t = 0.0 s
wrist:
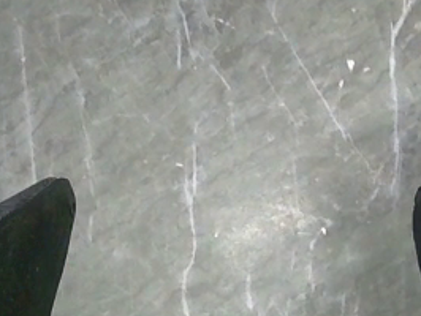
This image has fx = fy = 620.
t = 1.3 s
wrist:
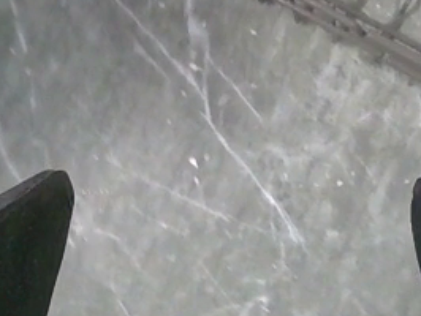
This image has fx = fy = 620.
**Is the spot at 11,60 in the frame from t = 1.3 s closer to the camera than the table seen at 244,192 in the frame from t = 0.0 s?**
no

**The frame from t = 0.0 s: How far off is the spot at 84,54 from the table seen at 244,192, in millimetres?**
134

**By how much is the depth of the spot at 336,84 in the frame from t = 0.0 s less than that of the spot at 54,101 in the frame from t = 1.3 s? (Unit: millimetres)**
81

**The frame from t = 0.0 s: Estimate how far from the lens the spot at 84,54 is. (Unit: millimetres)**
388

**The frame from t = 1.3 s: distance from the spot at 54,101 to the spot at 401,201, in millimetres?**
256

